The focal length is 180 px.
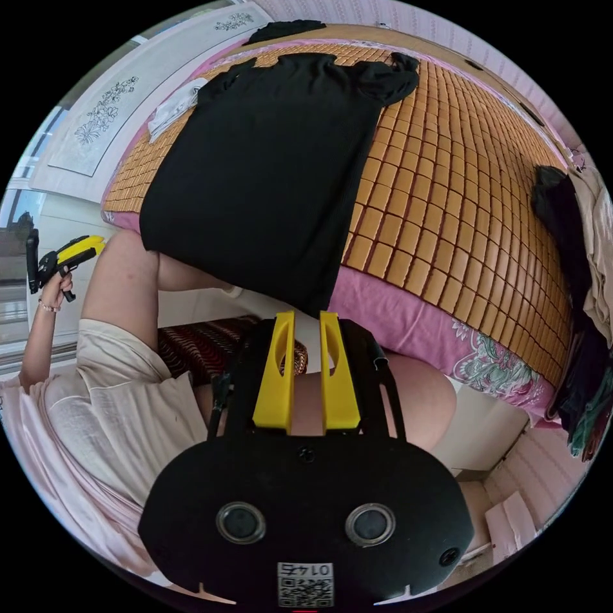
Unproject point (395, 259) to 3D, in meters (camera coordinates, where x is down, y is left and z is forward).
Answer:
(-0.056, -0.104, 0.193)

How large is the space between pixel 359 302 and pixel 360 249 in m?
0.06

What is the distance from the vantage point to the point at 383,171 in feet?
0.62

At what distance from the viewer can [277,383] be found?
7.0 centimetres

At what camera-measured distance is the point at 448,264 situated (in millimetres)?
178

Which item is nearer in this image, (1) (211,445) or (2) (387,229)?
(1) (211,445)

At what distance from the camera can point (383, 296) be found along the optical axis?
203 mm

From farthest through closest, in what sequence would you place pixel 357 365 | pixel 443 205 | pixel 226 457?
1. pixel 443 205
2. pixel 357 365
3. pixel 226 457

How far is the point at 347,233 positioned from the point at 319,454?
0.21m

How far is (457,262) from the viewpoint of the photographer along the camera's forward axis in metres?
0.17

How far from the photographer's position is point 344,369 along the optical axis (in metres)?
0.08

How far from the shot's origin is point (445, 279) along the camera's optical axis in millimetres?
180

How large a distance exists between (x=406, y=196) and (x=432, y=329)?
0.17 meters

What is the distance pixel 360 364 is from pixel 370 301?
0.474 ft

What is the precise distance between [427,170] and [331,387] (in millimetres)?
293

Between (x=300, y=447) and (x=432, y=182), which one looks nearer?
(x=300, y=447)

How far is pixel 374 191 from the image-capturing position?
0.640 ft

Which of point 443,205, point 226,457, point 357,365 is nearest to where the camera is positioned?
point 226,457

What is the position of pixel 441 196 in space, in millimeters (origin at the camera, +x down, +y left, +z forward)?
(-148, -179, 175)

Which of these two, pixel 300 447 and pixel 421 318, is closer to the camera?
pixel 300 447

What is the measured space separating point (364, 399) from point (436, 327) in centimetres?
19.0

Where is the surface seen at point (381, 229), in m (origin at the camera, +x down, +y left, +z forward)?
(-0.093, -0.090, 0.196)

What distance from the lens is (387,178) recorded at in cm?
19.0
